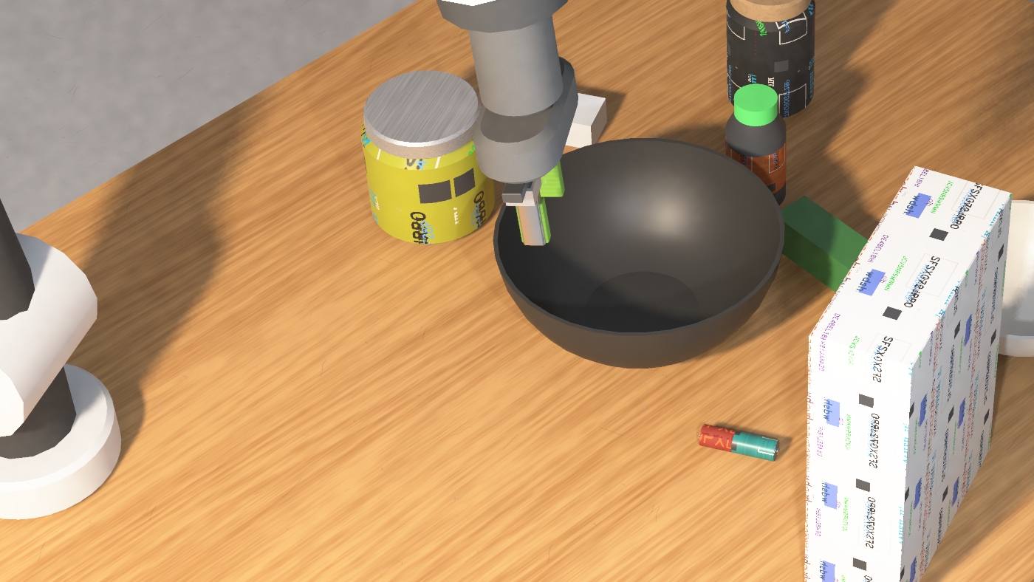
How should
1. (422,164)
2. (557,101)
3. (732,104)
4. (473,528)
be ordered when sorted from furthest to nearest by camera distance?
1. (732,104)
2. (422,164)
3. (473,528)
4. (557,101)

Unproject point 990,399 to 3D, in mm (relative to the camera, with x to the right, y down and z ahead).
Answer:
(295, 67, 1614)

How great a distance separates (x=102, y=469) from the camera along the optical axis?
1674mm

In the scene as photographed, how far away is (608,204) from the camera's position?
1.796 meters

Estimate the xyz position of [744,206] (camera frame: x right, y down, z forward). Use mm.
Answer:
(154, -57, 1760)

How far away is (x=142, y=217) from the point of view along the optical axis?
73.64 inches

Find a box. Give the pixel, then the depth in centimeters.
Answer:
(905, 382), 141.7 centimeters

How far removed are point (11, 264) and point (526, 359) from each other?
0.360 m

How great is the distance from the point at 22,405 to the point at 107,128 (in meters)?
1.655

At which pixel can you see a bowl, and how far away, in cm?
(645, 252), 179.7 cm

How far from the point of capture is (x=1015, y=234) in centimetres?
176.0

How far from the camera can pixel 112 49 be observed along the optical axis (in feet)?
10.888

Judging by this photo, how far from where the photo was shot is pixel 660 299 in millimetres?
1769

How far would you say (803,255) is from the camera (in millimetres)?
1778

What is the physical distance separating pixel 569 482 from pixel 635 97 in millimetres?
385

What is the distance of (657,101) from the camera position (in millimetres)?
1926

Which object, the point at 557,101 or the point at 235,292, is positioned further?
the point at 235,292

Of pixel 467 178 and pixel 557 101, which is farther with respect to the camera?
pixel 467 178

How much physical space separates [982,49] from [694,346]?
425 millimetres
